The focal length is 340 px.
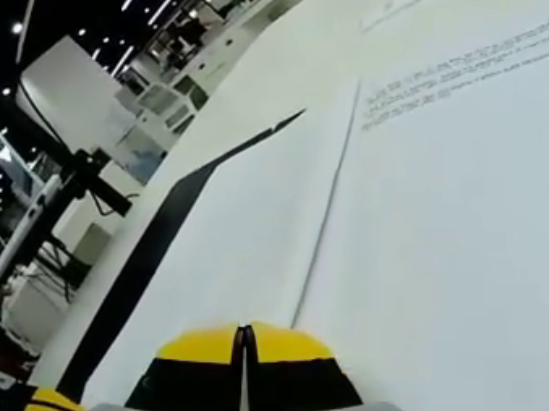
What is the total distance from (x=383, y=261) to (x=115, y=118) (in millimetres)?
4526

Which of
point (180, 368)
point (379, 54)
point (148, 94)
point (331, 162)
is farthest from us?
point (148, 94)

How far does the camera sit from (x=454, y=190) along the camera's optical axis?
11.6 centimetres

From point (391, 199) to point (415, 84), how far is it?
8.4cm

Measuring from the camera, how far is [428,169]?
0.133 metres

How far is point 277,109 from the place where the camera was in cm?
35.3

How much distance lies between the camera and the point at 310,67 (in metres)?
0.372

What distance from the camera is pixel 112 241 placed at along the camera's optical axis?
1.636 feet

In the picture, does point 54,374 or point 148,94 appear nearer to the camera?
point 54,374

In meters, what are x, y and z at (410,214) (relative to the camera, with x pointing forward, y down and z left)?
(0.126, 0.004, -0.053)

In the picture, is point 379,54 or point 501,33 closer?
point 501,33

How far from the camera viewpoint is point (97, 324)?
30.5cm

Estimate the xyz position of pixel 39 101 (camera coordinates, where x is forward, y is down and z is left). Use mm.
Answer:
(3509, -1317, 3010)

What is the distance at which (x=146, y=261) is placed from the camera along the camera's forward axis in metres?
0.325

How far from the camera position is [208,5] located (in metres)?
4.812

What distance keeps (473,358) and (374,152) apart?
117mm

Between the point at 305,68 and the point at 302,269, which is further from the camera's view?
the point at 305,68

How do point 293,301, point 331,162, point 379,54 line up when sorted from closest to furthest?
point 293,301
point 331,162
point 379,54

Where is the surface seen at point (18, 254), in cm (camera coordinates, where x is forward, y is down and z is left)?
(37.6, 7.7, 35.1)

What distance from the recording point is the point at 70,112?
12.103 ft

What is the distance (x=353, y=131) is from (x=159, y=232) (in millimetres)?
249

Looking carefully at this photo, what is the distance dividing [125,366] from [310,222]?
16.4 cm

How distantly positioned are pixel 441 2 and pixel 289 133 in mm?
187
